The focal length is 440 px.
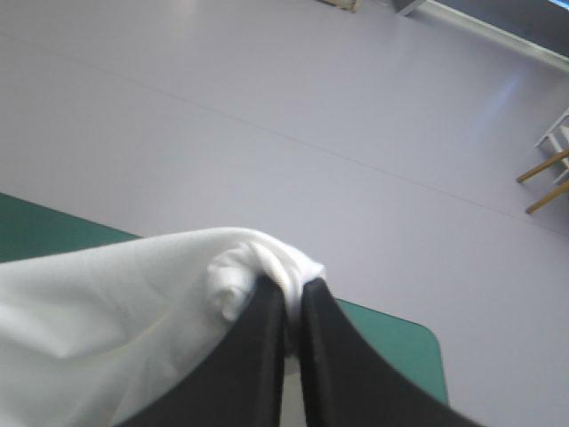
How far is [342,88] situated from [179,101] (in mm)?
1303

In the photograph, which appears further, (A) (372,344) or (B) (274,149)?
(B) (274,149)

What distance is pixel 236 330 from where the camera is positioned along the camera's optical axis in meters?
0.089

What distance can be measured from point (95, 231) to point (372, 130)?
2.430 meters

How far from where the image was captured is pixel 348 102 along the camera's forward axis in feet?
9.951

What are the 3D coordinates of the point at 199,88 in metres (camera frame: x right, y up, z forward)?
(-0.482, 0.589, 2.498)

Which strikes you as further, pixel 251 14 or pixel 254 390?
pixel 251 14

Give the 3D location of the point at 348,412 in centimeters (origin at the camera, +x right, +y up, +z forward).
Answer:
(0.9, -3.1, 6.2)

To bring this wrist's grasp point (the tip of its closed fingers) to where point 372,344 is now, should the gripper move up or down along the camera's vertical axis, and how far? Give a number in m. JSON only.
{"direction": "down", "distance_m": 0.199}

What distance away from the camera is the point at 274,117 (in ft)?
8.365

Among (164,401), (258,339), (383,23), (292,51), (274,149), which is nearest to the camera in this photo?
(164,401)

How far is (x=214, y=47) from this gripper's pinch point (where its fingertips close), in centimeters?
302.3

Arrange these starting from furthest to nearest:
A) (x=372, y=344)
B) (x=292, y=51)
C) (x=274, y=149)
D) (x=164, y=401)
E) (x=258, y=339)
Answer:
(x=292, y=51) > (x=274, y=149) > (x=372, y=344) > (x=258, y=339) > (x=164, y=401)

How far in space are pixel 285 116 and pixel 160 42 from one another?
35.98 inches

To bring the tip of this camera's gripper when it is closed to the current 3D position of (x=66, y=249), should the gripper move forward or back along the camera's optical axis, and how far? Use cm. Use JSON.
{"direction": "forward", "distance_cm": 48.9}

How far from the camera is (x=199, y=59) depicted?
9.021 feet

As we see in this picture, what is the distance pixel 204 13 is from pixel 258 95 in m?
1.036

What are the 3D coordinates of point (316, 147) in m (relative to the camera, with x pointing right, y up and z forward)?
(0.180, 0.255, 2.488)

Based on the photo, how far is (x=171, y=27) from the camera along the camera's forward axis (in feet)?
9.604

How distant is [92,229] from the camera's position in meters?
0.648

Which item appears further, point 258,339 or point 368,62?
point 368,62

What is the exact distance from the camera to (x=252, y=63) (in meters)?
2.952

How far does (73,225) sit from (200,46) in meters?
2.452

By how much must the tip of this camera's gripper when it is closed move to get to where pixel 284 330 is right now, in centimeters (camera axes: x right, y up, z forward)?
(-0.1, 0.0, -2.0)

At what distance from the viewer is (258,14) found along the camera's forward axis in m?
3.594

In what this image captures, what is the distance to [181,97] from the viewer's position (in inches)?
93.41

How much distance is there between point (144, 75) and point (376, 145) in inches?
56.26
